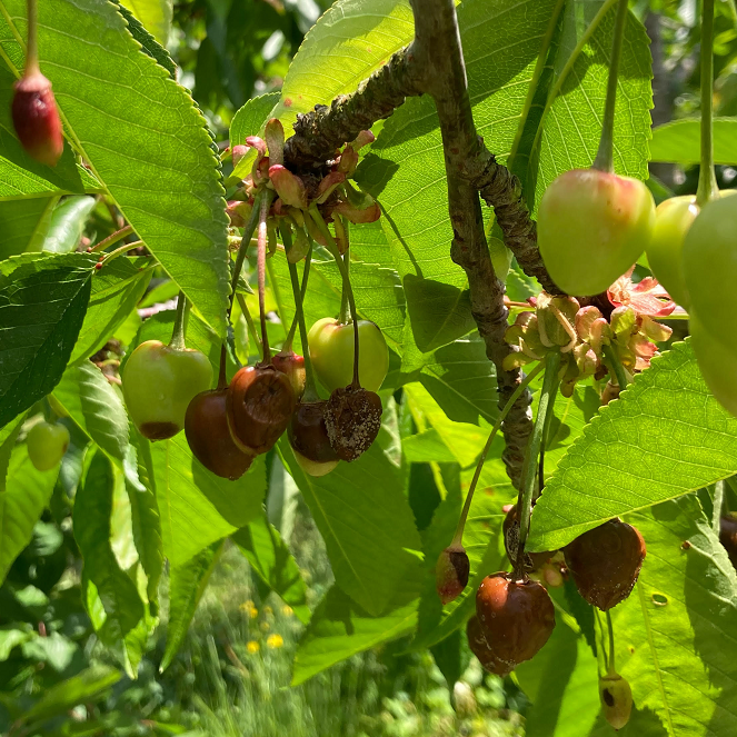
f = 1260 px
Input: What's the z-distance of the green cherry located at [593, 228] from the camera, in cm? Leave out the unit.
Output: 20.1
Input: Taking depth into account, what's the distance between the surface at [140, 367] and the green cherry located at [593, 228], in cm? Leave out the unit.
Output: 11.4
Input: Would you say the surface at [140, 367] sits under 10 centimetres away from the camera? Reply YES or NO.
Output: NO.
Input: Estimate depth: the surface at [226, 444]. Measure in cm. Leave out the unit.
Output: 25.8
